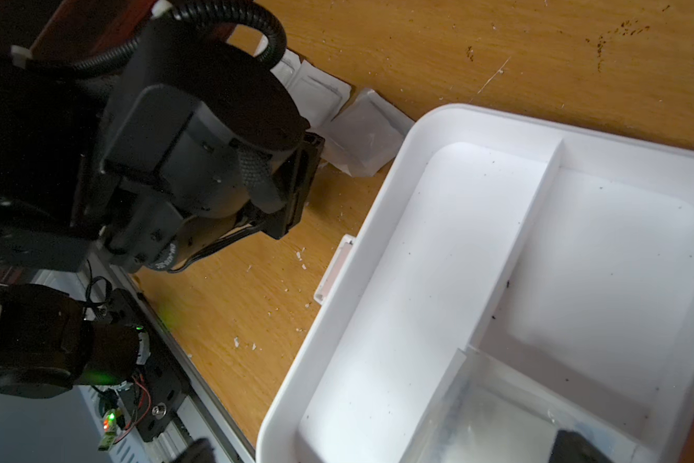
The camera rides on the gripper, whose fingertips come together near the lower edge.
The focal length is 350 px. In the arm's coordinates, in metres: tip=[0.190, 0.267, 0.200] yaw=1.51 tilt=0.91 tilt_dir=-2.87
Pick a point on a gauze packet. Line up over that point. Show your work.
Gauze packet: at (468, 460)
Where the gripper would land: (445, 433)
Offset right in the image ≈ 0.008 m
Offset up in the image ≈ -0.011 m
Image right, in the arm's axes = (cos(yaw), sin(yaw)) = (cos(1.51), sin(1.51)) = (0.061, 0.998)
Image up, in the arm's axes = (-sin(yaw), cos(yaw)) = (-0.998, 0.061)
Move = offset right * image right + offset up * image up = 0.008 * (0.061, 0.998) + (-0.011) * (-0.998, 0.061) = (0.011, 0.007) m
New position = tip + move = (0.190, 0.267) + (0.011, 0.007) = (0.201, 0.274) m
Distance to move = sqrt(0.011^2 + 0.007^2) = 0.013 m
Lined up to begin with (within 0.02 m)? 0.013 < 0.02, so yes
